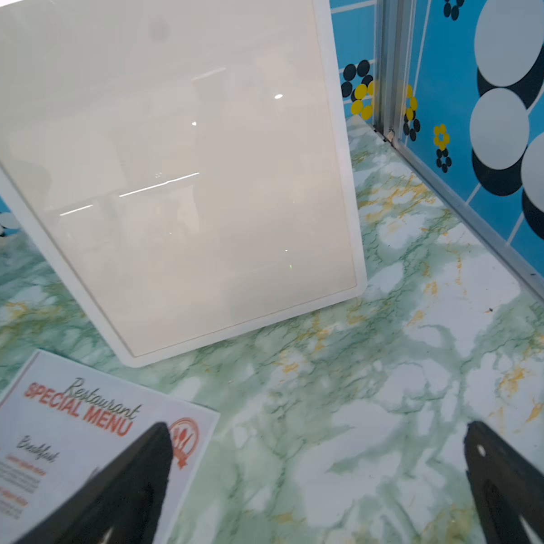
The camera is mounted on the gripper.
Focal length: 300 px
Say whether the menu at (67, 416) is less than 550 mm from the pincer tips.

Yes.

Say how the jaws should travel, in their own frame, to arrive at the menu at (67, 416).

203 mm left / 129 mm down / 109 mm forward.

